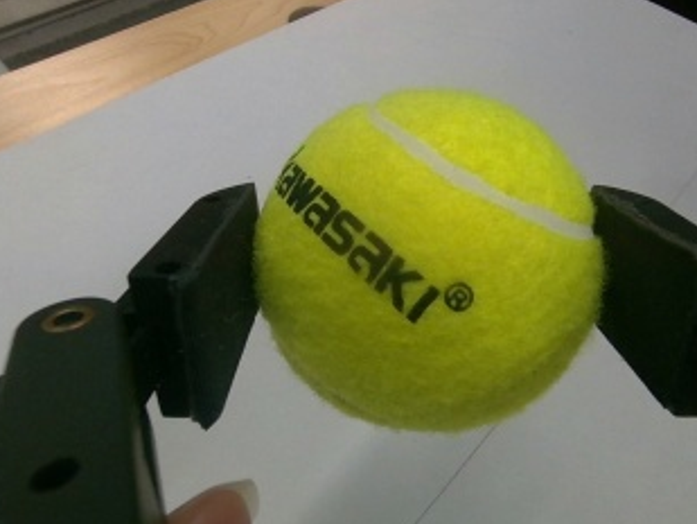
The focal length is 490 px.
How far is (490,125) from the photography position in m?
0.090

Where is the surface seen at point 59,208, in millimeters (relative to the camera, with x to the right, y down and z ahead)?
(-154, -28, 275)

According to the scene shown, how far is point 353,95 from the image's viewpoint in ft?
1.110

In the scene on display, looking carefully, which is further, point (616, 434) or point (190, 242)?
point (616, 434)

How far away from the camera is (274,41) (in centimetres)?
37.1

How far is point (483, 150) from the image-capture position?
0.283 feet

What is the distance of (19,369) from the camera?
67mm

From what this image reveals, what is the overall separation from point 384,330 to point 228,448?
148mm

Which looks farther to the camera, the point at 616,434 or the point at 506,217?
the point at 616,434

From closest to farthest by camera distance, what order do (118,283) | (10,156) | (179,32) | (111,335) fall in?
(111,335) < (118,283) < (10,156) < (179,32)

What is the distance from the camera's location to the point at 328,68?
35.4 cm

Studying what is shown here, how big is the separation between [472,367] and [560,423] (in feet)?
0.532

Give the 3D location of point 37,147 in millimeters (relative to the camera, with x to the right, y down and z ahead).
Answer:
(-181, -67, 301)

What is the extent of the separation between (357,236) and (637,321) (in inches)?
2.16

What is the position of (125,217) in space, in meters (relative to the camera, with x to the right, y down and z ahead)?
(-0.119, -0.023, 0.272)

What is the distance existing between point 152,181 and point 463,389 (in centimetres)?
25.2

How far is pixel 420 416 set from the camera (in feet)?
0.288

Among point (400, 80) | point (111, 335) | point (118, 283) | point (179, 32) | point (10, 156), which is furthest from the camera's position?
point (179, 32)

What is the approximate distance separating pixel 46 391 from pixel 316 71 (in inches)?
12.90

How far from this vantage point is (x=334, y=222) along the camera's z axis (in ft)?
0.288

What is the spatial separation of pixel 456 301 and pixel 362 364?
0.068 feet

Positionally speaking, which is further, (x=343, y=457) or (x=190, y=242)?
(x=343, y=457)

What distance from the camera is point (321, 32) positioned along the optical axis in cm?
38.1
